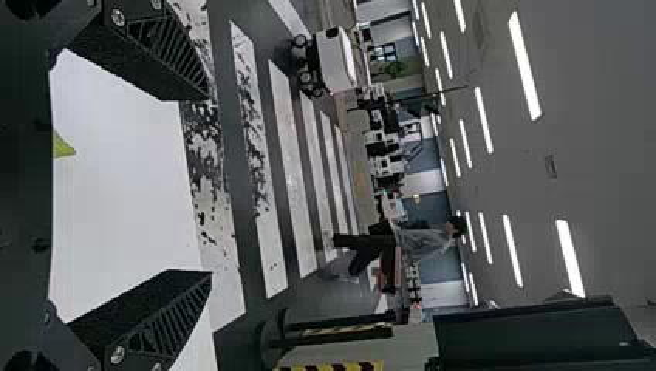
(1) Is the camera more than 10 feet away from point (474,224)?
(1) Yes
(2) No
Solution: 1
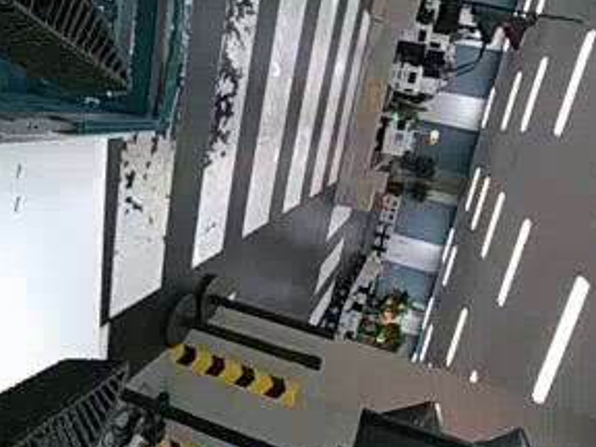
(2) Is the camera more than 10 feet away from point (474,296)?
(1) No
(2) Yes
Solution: 2
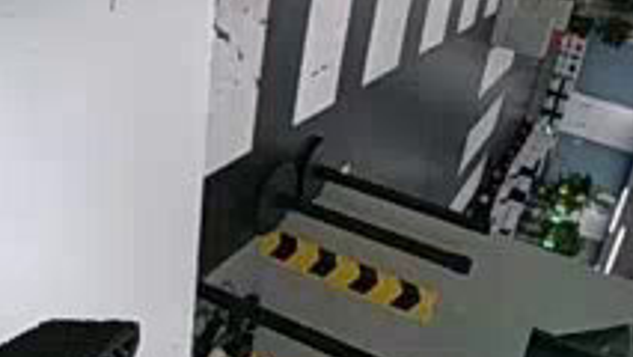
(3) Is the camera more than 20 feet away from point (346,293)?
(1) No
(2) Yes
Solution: 1
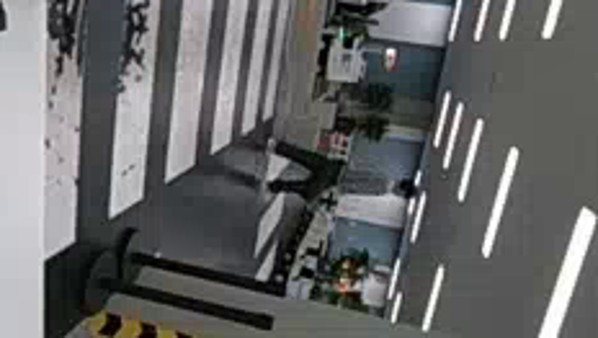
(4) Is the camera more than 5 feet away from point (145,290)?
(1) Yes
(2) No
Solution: 1
